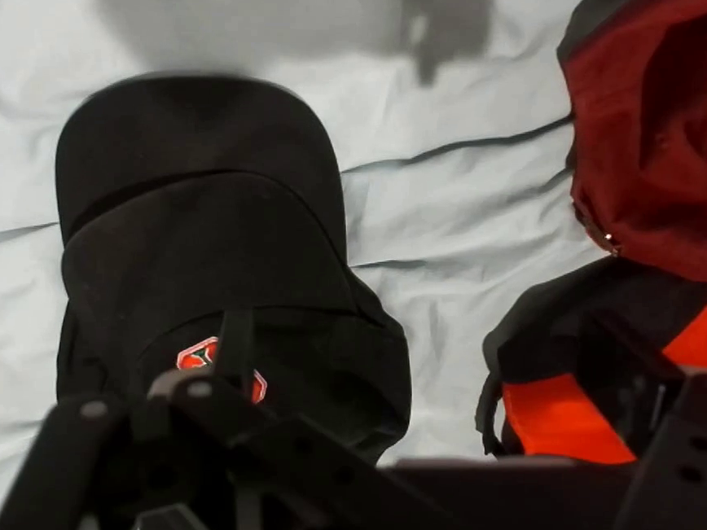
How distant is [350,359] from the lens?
0.342 meters

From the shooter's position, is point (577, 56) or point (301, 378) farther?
point (301, 378)

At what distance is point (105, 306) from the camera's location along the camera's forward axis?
12.82 inches

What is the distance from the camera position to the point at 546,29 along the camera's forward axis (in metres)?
0.314

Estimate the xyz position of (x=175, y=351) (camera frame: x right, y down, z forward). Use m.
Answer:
(-0.099, 0.048, 0.324)

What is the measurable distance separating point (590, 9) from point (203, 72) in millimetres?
198

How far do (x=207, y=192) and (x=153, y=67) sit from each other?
0.231ft

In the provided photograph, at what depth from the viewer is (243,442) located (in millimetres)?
91

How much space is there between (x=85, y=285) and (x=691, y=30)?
0.332 metres

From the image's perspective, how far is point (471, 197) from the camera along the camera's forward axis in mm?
353

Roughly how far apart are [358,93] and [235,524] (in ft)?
0.865

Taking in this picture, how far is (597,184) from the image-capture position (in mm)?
331

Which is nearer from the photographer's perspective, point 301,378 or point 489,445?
point 301,378

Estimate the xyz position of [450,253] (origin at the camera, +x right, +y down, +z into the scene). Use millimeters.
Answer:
(58, -7, 367)

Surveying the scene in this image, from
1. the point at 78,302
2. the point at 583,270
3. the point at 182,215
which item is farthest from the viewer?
the point at 583,270

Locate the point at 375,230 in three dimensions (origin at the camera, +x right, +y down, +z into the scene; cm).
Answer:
(1.2, -2.0, 35.9)

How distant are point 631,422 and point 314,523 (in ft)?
0.297

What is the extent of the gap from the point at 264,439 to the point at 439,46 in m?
0.269

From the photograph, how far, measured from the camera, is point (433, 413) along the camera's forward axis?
1.387 feet

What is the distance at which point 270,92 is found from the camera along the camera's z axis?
316mm

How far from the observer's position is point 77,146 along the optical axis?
0.318m

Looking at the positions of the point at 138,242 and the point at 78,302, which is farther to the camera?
the point at 78,302

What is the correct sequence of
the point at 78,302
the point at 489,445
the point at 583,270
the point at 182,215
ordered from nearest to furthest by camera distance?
the point at 182,215, the point at 78,302, the point at 583,270, the point at 489,445
